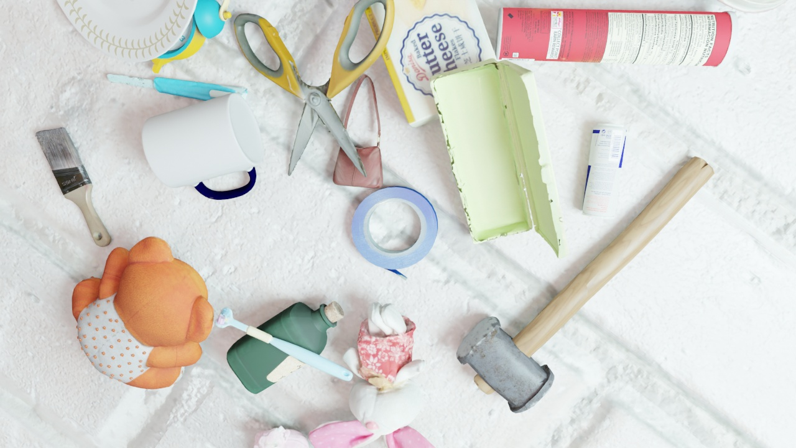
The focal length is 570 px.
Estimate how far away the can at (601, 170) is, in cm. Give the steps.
Opposite edges: (610, 124), (597, 217)
Actual size parallel to the image plane ~ 9.5 cm
Size in pixels = sqrt((610 - 597)**2 + (217 - 124)**2) = 94 px
Distance = focal length * actual size / size in pixels = 570 * 9.5 / 94 = 57.6 cm
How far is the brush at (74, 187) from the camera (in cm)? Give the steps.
Opposite edges: (50, 129), (105, 246)
Actual size parallel to the image plane ~ 15.2 cm
Size in pixels = sqrt((105 - 50)**2 + (246 - 129)**2) = 129 px
Distance = focal length * actual size / size in pixels = 570 * 15.2 / 129 = 67.2 cm
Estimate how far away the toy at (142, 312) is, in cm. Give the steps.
Opposite edges: (93, 365), (193, 268)
Actual size parallel to the image plane ~ 15.8 cm
Size in pixels = sqrt((193 - 93)**2 + (365 - 268)**2) = 139 px
Distance = focal length * actual size / size in pixels = 570 * 15.8 / 139 = 64.8 cm
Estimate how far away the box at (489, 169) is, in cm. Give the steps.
Opposite edges: (506, 61), (557, 256)
Actual size parallel to the image plane ~ 19.4 cm
Size in pixels = sqrt((557 - 506)**2 + (256 - 61)**2) = 202 px
Distance = focal length * actual size / size in pixels = 570 * 19.4 / 202 = 54.7 cm
